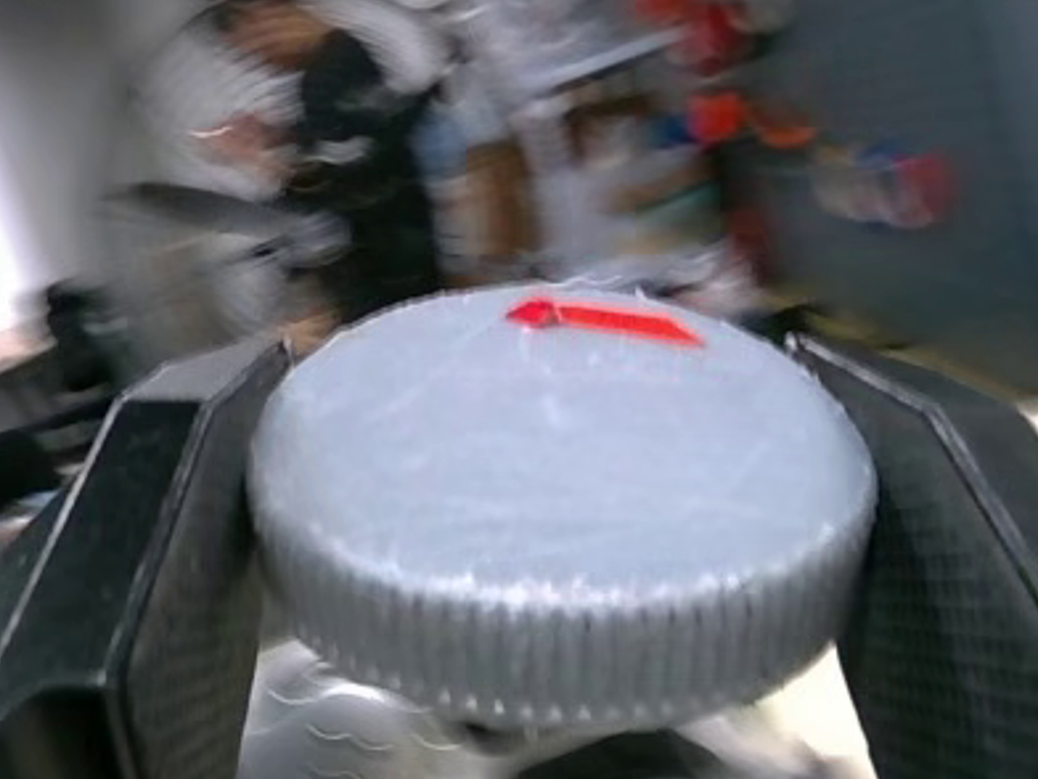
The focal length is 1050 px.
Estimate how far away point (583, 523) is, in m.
0.07
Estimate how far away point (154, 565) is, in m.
0.06
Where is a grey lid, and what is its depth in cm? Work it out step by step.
Location: (557, 502)
Endpoints: (249, 473), (861, 555)
Span in pixels = sqrt((861 - 249)^2 + (555 - 473)^2) = 617 px
True span: about 4.5 cm
Depth = focal length * true span / span in pixels = 1050 * 4.5 / 617 = 7.7 cm
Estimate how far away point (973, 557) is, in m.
0.07
